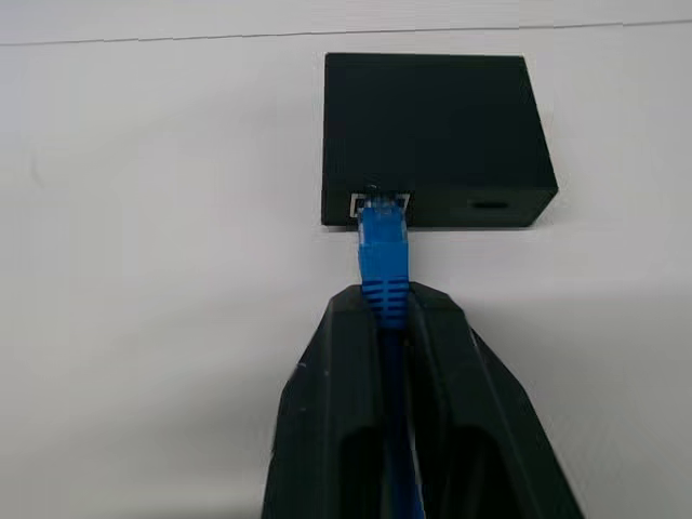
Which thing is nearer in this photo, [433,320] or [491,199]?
[433,320]

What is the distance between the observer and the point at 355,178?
9.9 cm

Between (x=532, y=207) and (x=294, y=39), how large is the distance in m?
0.107

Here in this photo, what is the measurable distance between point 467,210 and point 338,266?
0.035 meters

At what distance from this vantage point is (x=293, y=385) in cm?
6.6

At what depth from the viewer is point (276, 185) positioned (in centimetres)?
12.0

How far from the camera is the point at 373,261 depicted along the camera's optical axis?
8.9 centimetres

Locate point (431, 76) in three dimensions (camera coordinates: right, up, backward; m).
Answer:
(0.024, 0.048, -0.111)

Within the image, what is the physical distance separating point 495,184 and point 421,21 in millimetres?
96

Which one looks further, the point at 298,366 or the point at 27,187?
the point at 27,187

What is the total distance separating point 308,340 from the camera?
0.328 ft

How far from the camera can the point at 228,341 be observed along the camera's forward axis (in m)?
0.100

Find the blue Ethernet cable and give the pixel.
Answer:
(385, 254)

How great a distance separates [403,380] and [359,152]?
0.172 ft

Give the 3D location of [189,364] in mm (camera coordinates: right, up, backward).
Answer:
(-35, -24, -98)

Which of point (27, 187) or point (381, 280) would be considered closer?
point (381, 280)

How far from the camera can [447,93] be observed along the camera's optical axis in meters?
0.108

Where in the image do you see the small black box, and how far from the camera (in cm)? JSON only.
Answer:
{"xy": [431, 135], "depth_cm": 10.3}

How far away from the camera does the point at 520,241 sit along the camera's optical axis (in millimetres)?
111
